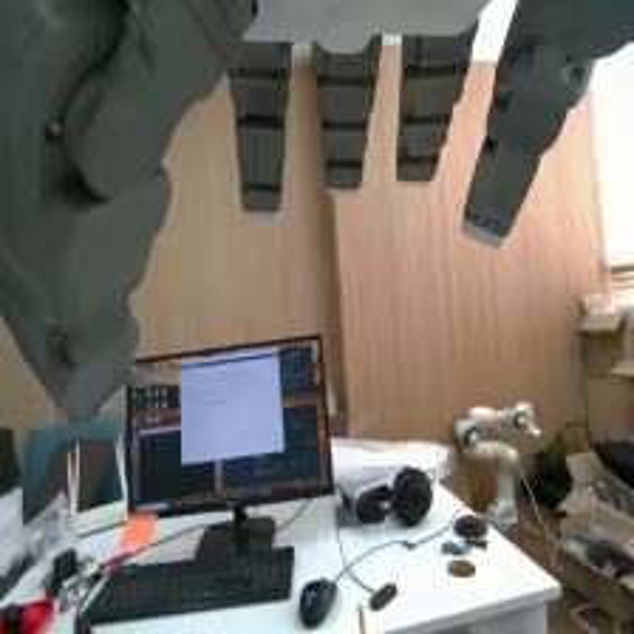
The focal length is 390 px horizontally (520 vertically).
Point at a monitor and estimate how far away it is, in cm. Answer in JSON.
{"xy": [230, 428], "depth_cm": 101.9}
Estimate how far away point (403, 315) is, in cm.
257.1
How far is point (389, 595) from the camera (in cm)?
75.1
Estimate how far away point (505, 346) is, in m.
2.749
